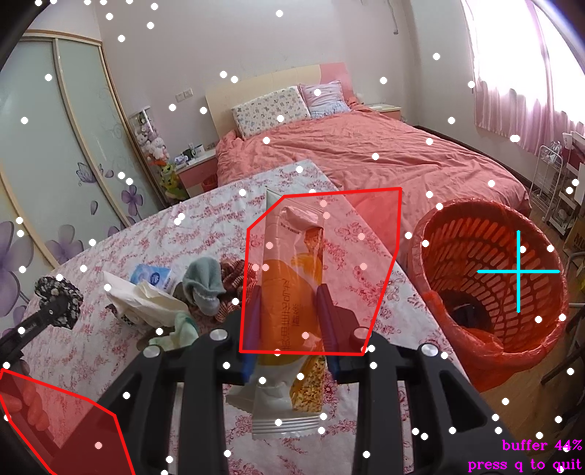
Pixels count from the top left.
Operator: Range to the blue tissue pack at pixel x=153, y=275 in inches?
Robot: 10.6
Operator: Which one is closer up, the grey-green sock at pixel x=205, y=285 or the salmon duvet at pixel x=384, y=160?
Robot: grey-green sock
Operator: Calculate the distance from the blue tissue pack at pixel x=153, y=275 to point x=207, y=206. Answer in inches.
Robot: 8.1
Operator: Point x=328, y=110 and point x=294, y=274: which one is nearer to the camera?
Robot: point x=294, y=274
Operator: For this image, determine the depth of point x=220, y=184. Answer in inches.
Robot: 51.8
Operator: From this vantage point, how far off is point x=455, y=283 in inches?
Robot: 14.9
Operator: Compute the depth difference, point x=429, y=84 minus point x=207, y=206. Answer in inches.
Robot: 58.5
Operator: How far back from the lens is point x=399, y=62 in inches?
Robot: 75.9
